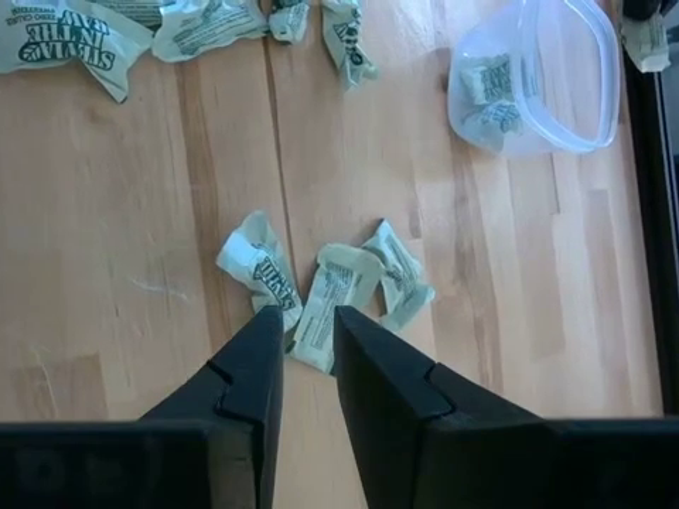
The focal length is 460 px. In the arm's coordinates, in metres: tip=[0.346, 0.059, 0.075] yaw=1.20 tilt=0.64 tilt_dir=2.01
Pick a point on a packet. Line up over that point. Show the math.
Packet: at (253, 262)
Going straight down, the gripper lands at: (200, 317)
Gap right in the picture ~ 0.017 m
Gap up in the picture ~ 0.023 m
Picture right, in the arm's axes = (cos(yaw), sin(yaw)) = (cos(1.20), sin(1.20)) = (0.362, 0.932)
Picture up, in the arm's axes = (-sin(yaw), cos(yaw)) = (-0.932, 0.362)
Move = gap right * picture right + gap up * picture up = 0.017 * (0.362, 0.932) + 0.023 * (-0.932, 0.362) = (-0.015, 0.024) m
New position = tip + move = (0.346, 0.059) + (-0.015, 0.024) = (0.331, 0.083) m
Distance to move = sqrt((-0.015)**2 + 0.024**2) = 0.028 m
Already lined up (within 0.02 m)? 0.028 >= 0.02, so no
